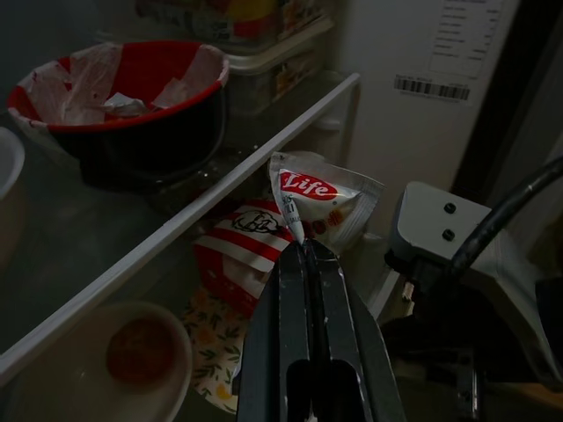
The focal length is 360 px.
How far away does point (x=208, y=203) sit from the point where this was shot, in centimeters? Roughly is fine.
19 cm
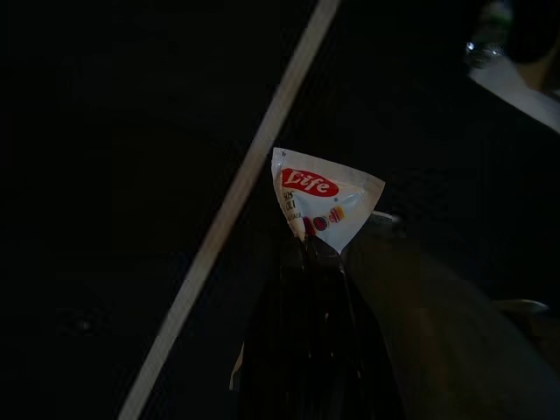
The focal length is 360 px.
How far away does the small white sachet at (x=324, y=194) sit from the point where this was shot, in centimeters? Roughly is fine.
12 cm
